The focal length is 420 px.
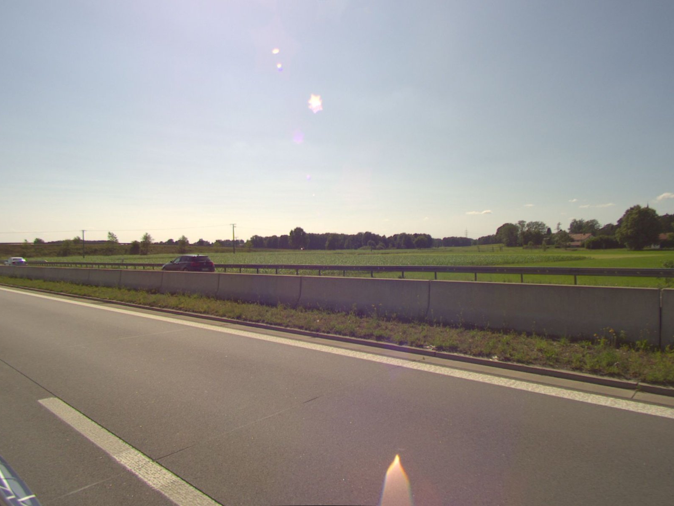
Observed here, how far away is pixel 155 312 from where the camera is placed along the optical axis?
39.4ft

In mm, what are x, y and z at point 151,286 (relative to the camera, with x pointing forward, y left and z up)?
(15236, 6806, -1184)

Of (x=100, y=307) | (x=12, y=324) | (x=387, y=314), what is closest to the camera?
(x=387, y=314)

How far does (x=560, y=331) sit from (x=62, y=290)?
19539 millimetres

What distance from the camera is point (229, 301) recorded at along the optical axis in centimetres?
1160

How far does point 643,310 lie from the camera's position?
6.01 meters

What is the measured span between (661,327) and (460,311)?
9.32 ft

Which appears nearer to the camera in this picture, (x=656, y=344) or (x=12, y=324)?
(x=656, y=344)

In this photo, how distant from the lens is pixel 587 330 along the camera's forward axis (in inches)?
248

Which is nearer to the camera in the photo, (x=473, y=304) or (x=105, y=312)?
(x=473, y=304)

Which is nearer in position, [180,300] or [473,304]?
[473,304]

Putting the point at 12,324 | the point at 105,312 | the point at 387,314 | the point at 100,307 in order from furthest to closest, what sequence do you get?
1. the point at 100,307
2. the point at 105,312
3. the point at 12,324
4. the point at 387,314

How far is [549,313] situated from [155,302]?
10682 mm

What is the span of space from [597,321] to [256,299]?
307 inches

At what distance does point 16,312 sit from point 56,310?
105 cm

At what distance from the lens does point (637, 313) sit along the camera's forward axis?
238 inches

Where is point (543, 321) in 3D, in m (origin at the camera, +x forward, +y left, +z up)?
(6.73, -3.25, -1.05)

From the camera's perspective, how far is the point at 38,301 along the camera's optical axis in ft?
48.7

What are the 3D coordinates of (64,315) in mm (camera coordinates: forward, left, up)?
(11072, 7316, -1628)

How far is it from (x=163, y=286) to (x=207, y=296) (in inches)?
123

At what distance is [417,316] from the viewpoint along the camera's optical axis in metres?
8.05

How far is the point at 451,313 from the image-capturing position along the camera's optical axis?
775 centimetres

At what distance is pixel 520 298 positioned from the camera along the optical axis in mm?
7061
